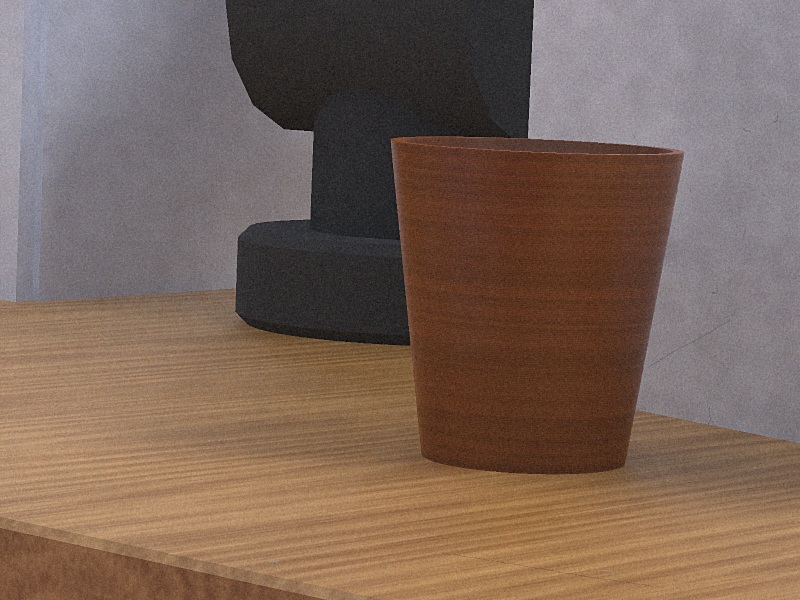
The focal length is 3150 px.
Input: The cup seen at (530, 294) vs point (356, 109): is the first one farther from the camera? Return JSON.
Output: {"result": false}
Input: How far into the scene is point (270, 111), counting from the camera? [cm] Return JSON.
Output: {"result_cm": 115.6}
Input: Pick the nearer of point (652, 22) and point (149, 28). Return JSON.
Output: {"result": "point (652, 22)"}
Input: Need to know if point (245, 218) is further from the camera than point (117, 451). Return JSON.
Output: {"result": true}
